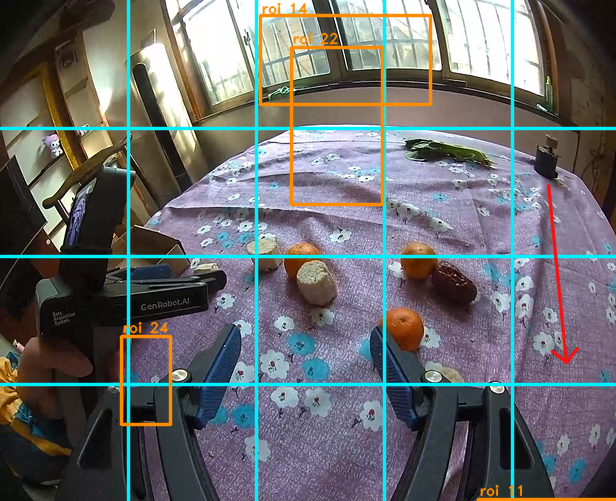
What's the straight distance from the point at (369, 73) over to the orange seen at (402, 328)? approx. 143.1 cm
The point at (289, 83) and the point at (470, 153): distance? approx. 144.9 cm
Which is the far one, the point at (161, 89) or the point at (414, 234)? the point at (161, 89)
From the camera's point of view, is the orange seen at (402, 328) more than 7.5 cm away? yes
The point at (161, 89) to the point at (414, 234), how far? approx. 204.9 cm
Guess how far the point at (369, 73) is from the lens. approx. 97.0 cm
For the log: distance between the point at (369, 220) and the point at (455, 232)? approx. 10.3 cm
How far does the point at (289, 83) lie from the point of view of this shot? approx. 126.0 cm
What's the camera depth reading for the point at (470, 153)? approx. 32.8 cm
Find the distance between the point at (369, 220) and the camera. approx. 27.0 cm
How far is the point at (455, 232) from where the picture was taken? approx. 21.9 cm
